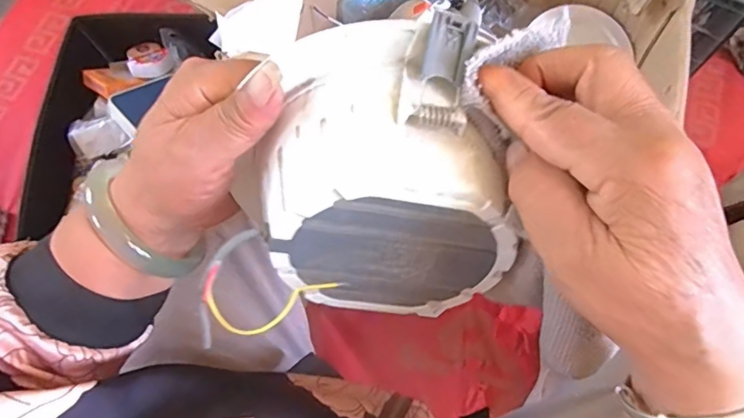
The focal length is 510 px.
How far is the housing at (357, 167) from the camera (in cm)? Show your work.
Opposite edges: (378, 21), (379, 312)
Real size ≈ 13.3 cm
Size in the image = √((379 - 378)² + (312 - 21)²) = 291 px
Distance from the camera = focal length · real size / size in the image = 510 · 13.3 / 291 = 23.3 cm
